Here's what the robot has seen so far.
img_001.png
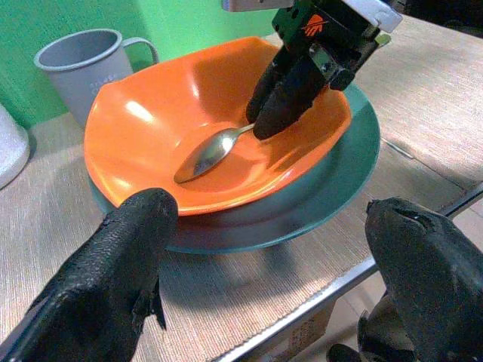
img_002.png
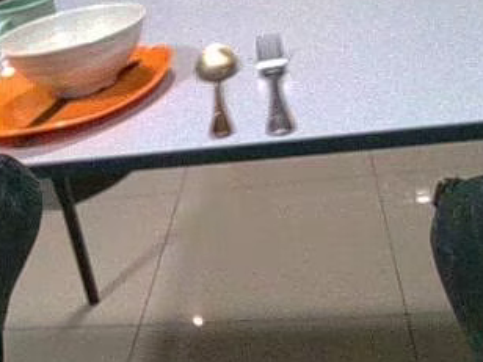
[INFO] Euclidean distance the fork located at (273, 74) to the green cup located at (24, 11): 0.319 metres
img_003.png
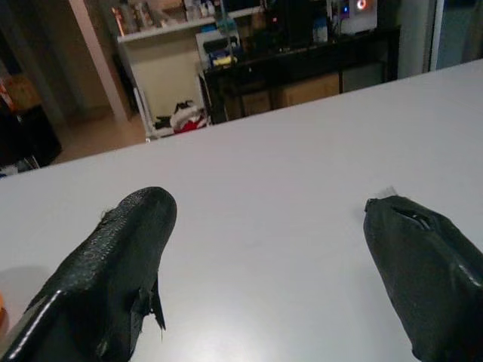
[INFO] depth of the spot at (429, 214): 0.076 metres
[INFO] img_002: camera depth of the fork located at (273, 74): 0.574 metres
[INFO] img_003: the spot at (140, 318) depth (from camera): 0.075 metres
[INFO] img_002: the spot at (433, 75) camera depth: 0.524 metres
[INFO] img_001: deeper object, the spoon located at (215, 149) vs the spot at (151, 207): The spoon located at (215, 149)
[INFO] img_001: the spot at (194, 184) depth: 0.242 metres
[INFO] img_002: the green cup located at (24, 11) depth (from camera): 0.700 metres
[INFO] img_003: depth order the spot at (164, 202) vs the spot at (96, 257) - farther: The spot at (164, 202)
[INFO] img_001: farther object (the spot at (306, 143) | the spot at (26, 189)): The spot at (26, 189)
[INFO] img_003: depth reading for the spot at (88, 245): 0.066 metres
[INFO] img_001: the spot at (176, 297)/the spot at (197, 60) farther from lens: The spot at (197, 60)
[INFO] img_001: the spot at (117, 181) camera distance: 0.202 metres
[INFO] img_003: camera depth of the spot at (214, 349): 0.239 metres
